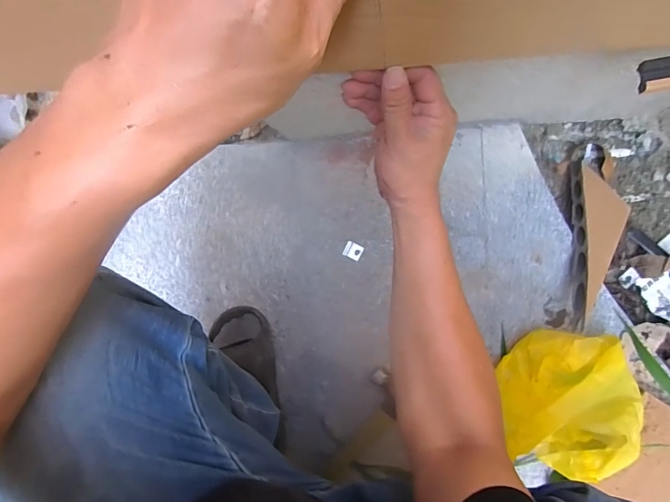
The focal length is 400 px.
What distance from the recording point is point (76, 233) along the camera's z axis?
0.618 ft

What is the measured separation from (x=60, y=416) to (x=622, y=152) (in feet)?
2.59

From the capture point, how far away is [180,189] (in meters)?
0.70

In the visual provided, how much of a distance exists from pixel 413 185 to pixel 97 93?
0.24 m

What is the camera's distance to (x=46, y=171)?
170mm

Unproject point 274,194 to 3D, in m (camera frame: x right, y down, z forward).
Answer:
(-0.101, -0.095, 0.671)

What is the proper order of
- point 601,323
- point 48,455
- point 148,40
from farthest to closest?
1. point 601,323
2. point 48,455
3. point 148,40

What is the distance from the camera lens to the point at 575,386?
512 mm

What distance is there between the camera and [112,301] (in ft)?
1.04

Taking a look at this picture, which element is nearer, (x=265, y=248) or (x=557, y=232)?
(x=557, y=232)

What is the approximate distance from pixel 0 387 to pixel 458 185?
0.57 m

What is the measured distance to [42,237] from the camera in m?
0.18

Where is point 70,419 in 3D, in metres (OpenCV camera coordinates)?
(-0.186, 0.119, 0.288)

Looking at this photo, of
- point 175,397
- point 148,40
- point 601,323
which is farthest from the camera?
point 601,323

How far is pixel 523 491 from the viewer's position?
31.0cm

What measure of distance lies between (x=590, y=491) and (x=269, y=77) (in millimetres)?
397

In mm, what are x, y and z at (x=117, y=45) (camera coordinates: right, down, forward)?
(-87, -83, 163)

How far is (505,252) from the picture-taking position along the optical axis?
0.61 meters

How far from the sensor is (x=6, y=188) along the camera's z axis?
176mm

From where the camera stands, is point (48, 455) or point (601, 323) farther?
point (601, 323)

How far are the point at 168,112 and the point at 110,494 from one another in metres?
0.31

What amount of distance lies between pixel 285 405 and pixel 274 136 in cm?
47.3

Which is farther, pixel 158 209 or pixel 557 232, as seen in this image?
pixel 158 209
